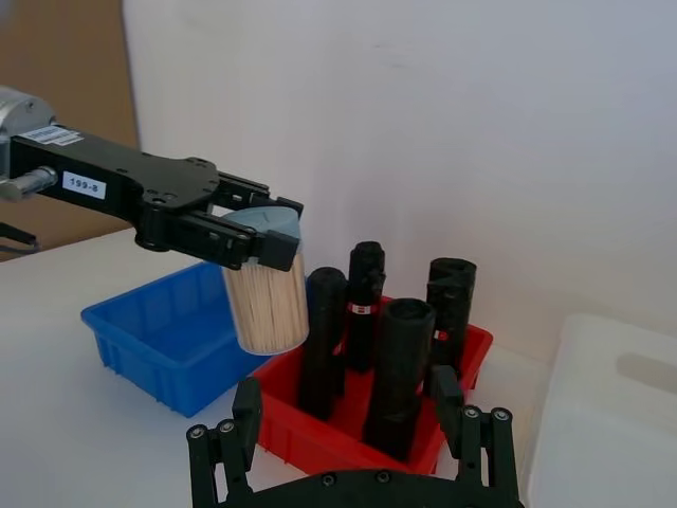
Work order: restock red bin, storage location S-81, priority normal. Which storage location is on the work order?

S-81

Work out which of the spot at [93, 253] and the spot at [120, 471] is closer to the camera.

the spot at [120, 471]

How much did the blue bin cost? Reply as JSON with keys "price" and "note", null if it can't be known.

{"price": null, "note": "can't tell the price from a photo"}

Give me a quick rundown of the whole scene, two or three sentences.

A black robot gripper reaching in from the left holds a clear container of thin wooden sticks above a white surface. Below it are an empty blue bin and a red bin with several upright black cylinders. Another black gripper shows at the bottom edge, and a white plastic item sits at the right.

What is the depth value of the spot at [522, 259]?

around 52.9 centimetres

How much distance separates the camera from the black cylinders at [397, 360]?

around 33.4 centimetres

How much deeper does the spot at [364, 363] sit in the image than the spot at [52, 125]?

around 26.7 centimetres

